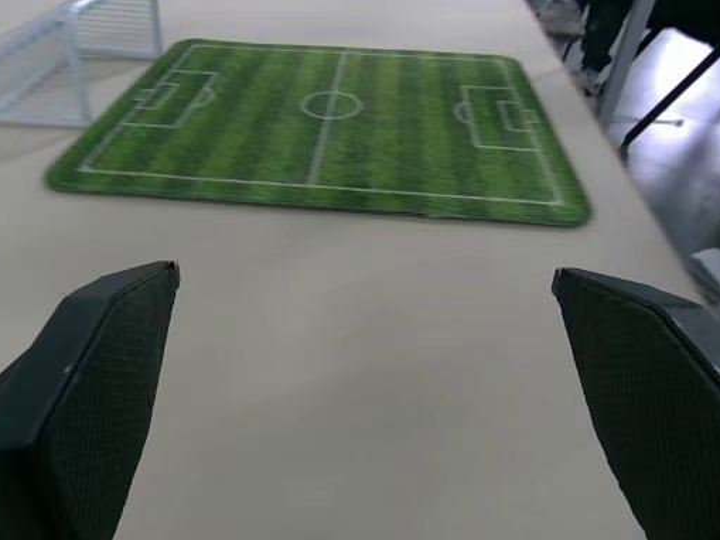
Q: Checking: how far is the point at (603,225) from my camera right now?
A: Around 8.9 inches.
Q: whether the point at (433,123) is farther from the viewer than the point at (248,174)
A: yep
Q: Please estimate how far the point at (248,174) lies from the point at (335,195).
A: I'd say 1.6 inches.
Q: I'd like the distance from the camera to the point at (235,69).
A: Somewhere near 13.2 inches.
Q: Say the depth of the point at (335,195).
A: Estimated at 9.1 inches.
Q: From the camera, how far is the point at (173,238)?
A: The point at (173,238) sits about 8.2 inches away.
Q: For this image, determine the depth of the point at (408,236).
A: Depth: 8.4 inches.
